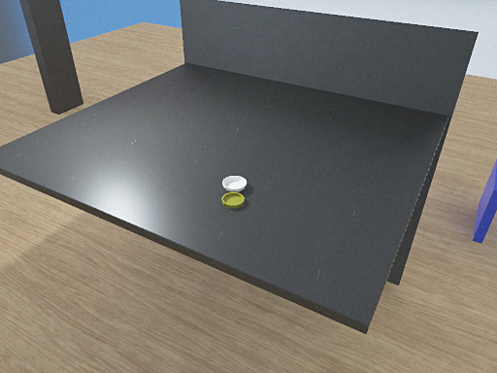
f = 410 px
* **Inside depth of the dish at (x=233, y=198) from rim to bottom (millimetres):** 8
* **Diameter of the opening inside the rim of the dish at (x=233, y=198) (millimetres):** 52
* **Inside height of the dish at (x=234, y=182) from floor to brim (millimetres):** 13
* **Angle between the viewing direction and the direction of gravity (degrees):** 56
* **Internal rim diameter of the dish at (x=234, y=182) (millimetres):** 64
